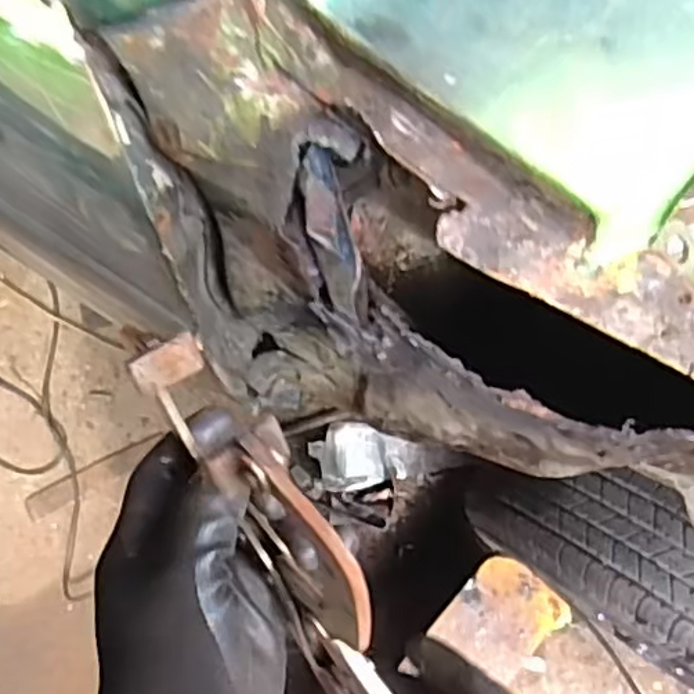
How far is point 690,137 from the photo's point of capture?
374 millimetres

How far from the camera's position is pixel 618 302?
0.372 metres

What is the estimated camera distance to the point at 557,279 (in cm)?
37.3

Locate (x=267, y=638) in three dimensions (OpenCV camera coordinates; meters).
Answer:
(-0.036, 0.133, 0.350)

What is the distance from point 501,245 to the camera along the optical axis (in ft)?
1.209

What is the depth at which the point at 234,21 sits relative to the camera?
35.8 centimetres

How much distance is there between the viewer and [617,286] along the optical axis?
37.5 centimetres

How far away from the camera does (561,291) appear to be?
37.2cm

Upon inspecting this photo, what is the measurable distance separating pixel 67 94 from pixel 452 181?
0.172m

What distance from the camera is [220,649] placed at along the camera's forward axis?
29.5cm

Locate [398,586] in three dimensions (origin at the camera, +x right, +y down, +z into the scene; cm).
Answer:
(8.4, 39.7, 127.6)

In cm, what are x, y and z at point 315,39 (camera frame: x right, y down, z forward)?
(-1.4, -12.8, 36.7)

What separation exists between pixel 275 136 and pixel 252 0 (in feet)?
0.174

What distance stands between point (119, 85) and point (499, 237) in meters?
0.182

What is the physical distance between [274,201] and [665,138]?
17.8 cm

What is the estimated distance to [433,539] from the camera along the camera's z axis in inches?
49.77
